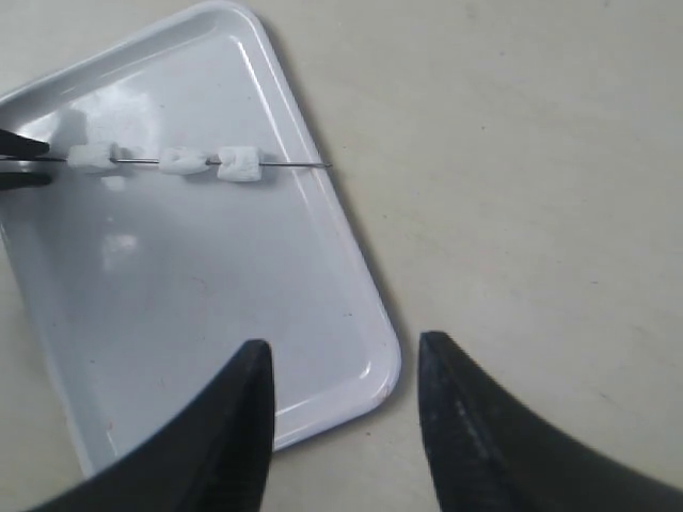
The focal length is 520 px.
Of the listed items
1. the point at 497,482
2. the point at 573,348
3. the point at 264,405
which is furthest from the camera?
the point at 573,348

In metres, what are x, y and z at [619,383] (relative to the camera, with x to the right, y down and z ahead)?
(0.155, 0.083, 0.295)

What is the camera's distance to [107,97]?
1.114 ft

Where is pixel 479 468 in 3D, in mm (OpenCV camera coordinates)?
(20, 33, 75)

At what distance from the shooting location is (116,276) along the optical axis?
0.327m

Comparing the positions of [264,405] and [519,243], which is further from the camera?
[519,243]

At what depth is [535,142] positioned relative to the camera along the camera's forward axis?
0.313 meters

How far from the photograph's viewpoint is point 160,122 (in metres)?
0.334

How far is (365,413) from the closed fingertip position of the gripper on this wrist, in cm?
18.9

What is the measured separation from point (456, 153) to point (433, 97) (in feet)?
0.122

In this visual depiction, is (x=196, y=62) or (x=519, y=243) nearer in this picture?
(x=519, y=243)

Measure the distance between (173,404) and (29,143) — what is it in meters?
0.180

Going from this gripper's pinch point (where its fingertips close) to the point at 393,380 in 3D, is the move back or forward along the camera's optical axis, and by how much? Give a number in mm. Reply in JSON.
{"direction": "forward", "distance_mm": 178}

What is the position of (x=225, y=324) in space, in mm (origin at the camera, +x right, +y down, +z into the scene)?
(-69, 55, 318)

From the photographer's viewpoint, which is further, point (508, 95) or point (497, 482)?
point (508, 95)

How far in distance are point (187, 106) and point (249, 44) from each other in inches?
2.16

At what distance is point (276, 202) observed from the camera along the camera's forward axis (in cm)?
32.2

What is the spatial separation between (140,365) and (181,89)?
174 millimetres

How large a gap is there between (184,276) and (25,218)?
0.361ft

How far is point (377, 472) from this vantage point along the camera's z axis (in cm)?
30.4

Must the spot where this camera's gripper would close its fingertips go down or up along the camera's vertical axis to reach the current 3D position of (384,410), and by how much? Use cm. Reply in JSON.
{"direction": "down", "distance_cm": 6.9}

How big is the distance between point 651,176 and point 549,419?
15.0cm

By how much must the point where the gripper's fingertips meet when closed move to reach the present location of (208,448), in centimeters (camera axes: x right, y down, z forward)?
(-2.0, -0.3, -4.5)

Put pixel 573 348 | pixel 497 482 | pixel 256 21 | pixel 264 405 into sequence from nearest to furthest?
1. pixel 497 482
2. pixel 264 405
3. pixel 573 348
4. pixel 256 21

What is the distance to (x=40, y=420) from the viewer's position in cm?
32.4

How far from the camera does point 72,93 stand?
13.44 inches

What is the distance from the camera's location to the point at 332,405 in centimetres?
30.3
